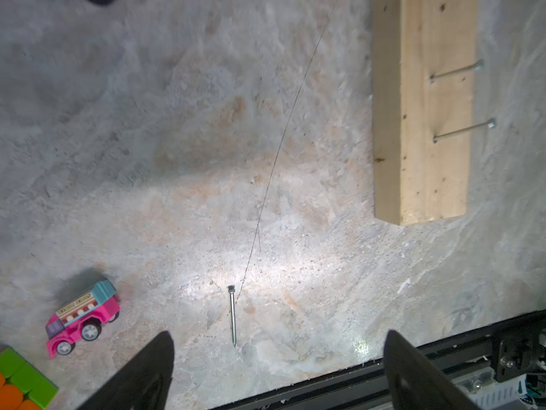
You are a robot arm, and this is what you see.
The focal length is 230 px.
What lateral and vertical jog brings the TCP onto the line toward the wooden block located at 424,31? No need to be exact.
right by 121mm and up by 125mm
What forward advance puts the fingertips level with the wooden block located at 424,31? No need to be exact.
around 168mm
